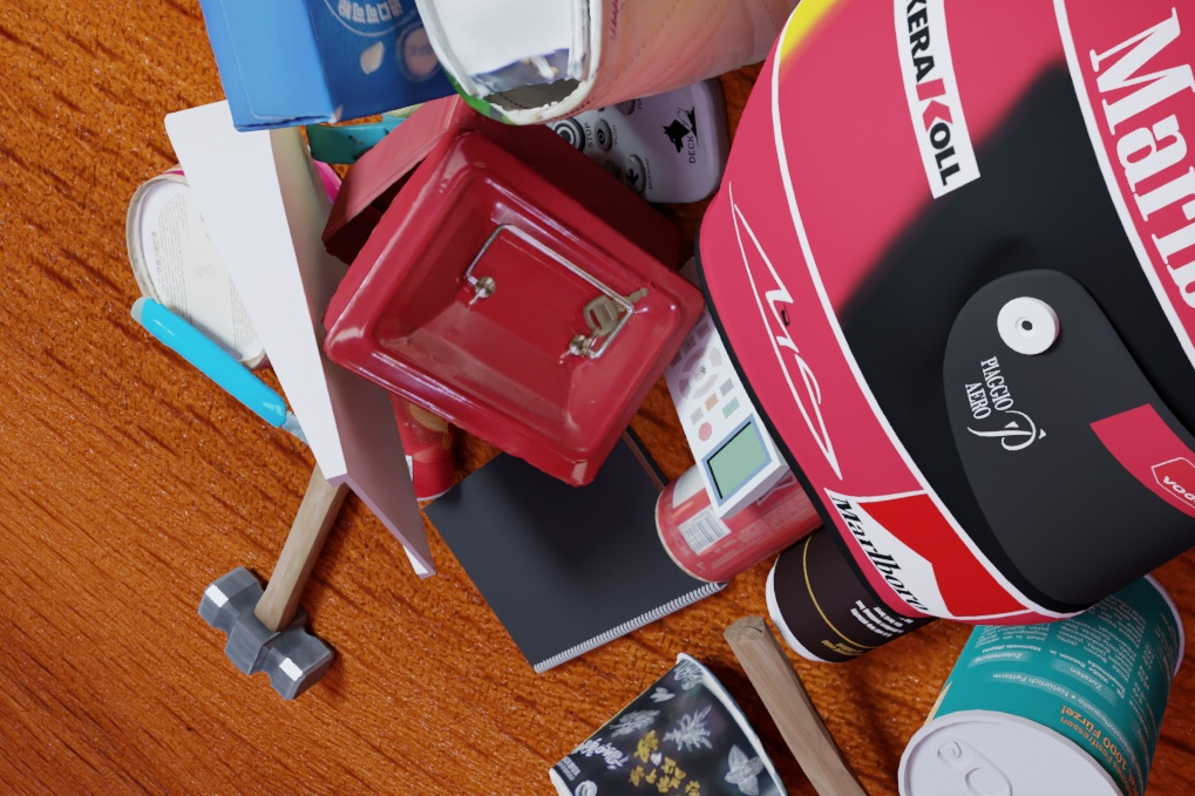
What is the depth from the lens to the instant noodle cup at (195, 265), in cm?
73.4
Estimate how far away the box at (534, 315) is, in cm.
56.2
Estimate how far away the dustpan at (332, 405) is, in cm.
57.5
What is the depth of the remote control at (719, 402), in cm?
56.7
